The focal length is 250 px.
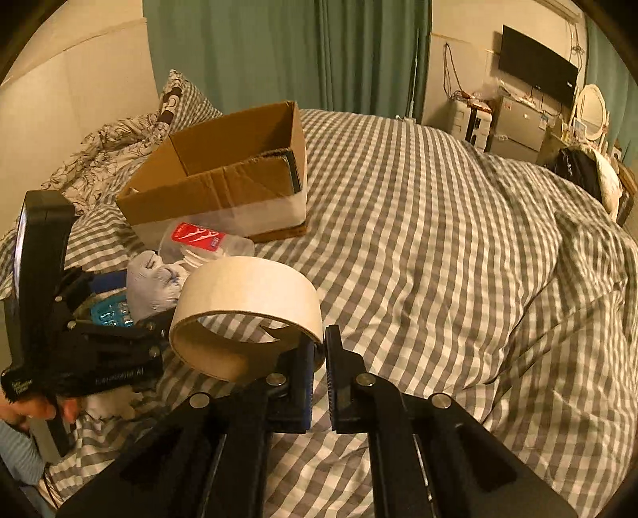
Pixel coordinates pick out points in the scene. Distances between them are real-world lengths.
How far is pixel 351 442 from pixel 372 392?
0.385 ft

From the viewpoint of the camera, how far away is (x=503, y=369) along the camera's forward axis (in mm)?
177

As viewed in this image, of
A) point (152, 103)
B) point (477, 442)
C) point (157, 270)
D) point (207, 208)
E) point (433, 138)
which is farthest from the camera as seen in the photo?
point (152, 103)

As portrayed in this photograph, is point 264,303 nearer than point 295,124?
Yes

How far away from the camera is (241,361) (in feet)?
0.470

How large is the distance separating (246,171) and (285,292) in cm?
14.9

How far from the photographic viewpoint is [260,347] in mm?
153

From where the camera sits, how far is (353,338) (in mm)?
191

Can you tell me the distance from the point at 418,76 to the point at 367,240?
208.7 centimetres

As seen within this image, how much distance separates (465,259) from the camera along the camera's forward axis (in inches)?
9.51

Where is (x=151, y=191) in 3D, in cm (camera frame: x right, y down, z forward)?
(-17.1, -7.7, 19.9)

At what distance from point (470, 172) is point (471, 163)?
0.043 meters

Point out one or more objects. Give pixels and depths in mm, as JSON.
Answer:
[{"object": "grey checked cover", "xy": [439, 259], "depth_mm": 242}, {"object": "box", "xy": [223, 179], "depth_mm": 206}]

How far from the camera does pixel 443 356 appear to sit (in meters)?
0.185

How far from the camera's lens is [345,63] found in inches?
61.51

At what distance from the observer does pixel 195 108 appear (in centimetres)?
57.4

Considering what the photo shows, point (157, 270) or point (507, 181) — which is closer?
point (157, 270)

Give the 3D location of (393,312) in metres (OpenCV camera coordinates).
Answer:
(0.068, 0.041, 0.215)
